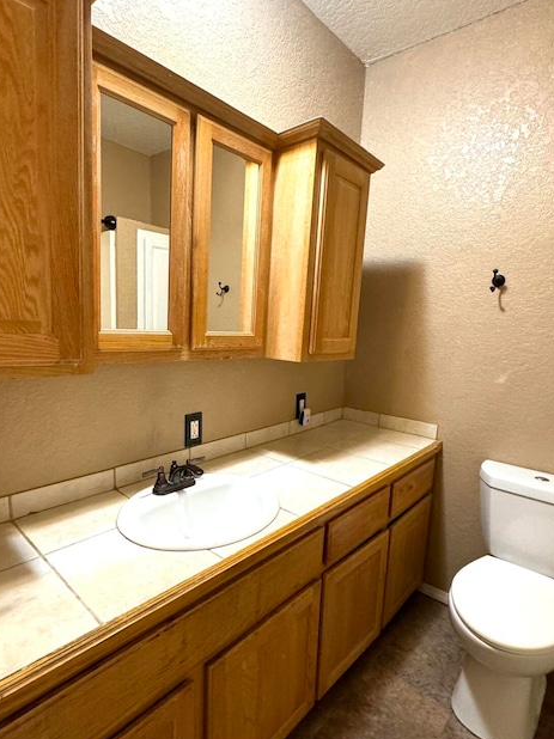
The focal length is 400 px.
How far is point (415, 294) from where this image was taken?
2.01 meters

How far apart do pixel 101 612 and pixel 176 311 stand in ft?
2.64

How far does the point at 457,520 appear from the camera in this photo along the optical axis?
6.38 ft

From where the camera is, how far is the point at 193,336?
1.25m

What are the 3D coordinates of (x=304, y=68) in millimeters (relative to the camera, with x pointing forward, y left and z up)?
(1775, -108, 1272)

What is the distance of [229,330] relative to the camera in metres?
1.40

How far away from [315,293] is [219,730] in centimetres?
132

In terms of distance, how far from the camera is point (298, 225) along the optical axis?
1.46m

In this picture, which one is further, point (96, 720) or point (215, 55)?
point (215, 55)

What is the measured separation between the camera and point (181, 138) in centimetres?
116

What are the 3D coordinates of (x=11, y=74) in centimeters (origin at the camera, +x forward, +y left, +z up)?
(69, 46, 51)

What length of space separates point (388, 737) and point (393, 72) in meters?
2.76

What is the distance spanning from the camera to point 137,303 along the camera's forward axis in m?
1.14

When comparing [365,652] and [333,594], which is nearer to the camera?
[333,594]

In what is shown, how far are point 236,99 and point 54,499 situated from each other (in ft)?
4.90

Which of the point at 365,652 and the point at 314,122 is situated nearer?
the point at 314,122

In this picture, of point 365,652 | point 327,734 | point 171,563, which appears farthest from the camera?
point 365,652

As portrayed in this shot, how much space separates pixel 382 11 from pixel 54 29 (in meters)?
1.62

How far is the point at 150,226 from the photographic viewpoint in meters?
1.16

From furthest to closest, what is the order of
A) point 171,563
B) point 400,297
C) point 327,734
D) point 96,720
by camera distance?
point 400,297
point 327,734
point 171,563
point 96,720

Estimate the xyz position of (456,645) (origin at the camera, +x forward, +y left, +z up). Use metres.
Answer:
(1.74, -0.77, -1.19)

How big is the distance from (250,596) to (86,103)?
1.14 metres

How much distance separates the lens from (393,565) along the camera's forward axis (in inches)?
66.6
